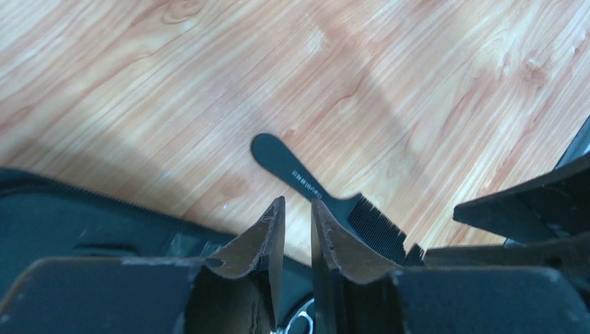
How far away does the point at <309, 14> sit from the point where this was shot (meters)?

~0.202 meters

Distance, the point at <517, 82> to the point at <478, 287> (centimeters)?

~35.7 centimeters

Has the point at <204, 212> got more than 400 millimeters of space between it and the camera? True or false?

false

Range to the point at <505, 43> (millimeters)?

~292 millimeters

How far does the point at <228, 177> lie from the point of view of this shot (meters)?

~0.192 meters

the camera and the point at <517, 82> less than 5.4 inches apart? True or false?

false

